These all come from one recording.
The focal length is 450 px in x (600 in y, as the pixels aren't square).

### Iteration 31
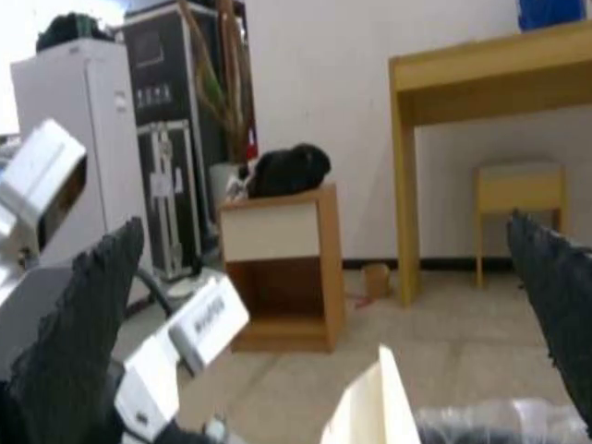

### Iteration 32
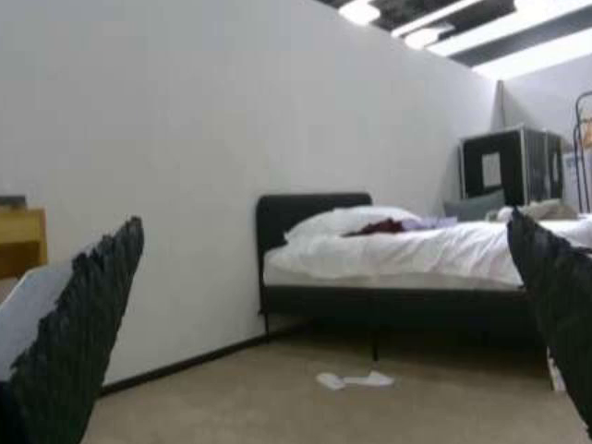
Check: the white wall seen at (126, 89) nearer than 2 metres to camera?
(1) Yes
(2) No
(2)
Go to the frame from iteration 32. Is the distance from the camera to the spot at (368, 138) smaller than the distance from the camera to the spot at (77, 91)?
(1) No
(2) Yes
(1)
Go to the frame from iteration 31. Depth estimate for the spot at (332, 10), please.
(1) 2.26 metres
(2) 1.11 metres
(1)
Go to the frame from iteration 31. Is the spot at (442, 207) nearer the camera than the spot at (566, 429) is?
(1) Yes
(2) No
(2)
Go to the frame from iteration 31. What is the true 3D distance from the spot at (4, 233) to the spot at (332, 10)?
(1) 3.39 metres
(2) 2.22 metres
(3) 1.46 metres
(2)
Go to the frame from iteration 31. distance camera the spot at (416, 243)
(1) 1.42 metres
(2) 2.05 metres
(2)
